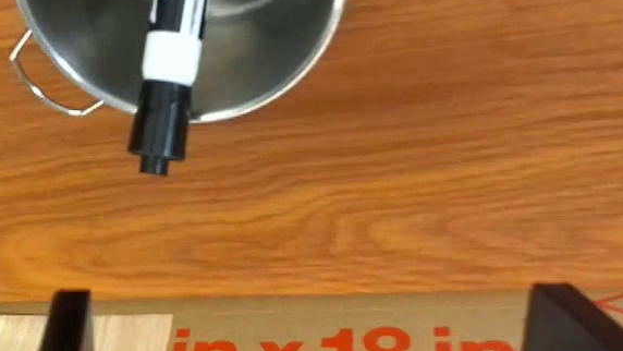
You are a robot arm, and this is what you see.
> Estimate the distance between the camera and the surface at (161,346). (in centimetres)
~39.3 centimetres
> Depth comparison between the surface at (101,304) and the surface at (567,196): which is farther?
the surface at (101,304)
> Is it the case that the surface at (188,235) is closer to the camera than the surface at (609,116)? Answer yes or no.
no
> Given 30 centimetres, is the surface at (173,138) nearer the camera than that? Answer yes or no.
yes
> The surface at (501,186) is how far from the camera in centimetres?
~34.9 centimetres
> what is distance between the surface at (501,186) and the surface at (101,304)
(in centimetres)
~20.9 centimetres
